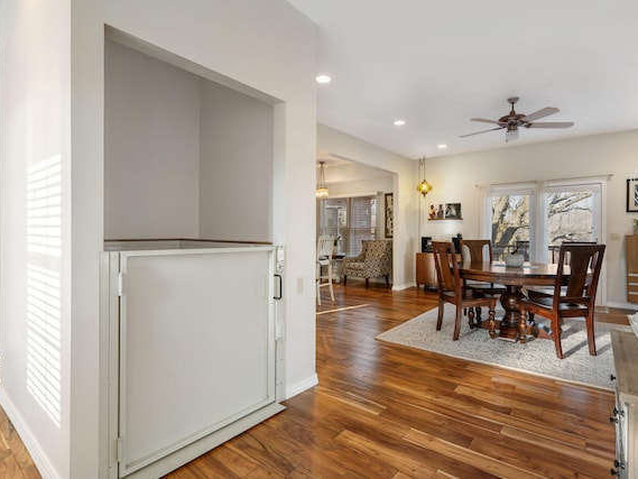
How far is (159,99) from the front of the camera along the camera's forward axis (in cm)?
299

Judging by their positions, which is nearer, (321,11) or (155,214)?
(321,11)

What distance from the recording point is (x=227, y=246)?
2.81 meters

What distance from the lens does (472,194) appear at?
259 inches

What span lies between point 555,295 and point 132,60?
13.5 ft

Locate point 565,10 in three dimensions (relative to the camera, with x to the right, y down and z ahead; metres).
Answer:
(1.73, -1.61, 2.40)

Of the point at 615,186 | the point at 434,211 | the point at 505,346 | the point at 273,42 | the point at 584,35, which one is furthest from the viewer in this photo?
the point at 434,211

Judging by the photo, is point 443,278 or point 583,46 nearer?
point 583,46

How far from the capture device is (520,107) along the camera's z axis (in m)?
4.25

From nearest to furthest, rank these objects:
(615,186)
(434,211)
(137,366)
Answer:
(137,366) → (615,186) → (434,211)

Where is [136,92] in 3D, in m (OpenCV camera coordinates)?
(-1.49, -1.20, 2.88)

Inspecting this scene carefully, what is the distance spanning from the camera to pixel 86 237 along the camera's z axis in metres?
1.47

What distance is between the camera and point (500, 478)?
158cm

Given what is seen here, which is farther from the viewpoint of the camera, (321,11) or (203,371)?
(321,11)

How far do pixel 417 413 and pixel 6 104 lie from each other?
3.20 metres

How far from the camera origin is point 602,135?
207 inches

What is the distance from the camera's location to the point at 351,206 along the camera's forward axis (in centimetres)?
805

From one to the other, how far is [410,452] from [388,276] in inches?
217

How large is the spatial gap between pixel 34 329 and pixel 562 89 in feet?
16.2

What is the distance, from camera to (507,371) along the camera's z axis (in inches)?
111

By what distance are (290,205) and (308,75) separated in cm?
98

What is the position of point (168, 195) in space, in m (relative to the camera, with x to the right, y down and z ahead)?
(-1.30, -0.38, 3.07)

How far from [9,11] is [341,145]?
3.93 m
